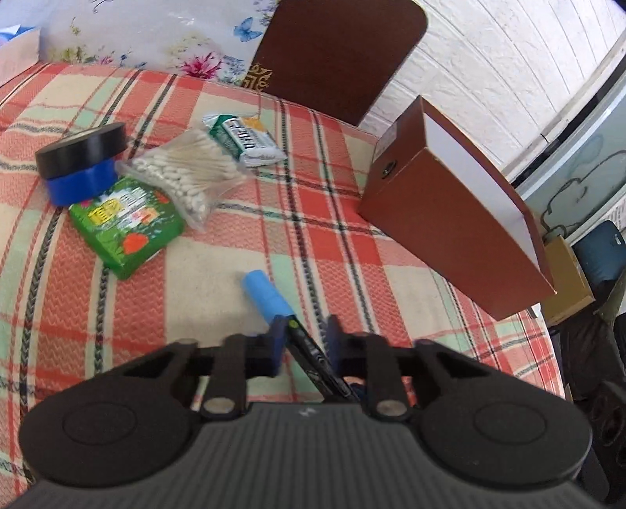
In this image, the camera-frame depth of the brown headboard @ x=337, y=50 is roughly 13.4 inches.
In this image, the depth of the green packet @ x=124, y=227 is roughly 6.2 inches.
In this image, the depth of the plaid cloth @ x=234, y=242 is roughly 8.5 inches.
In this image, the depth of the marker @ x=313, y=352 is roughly 5.3 inches.
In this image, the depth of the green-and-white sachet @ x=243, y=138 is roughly 9.8 inches.
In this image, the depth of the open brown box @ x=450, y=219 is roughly 10.8 inches.
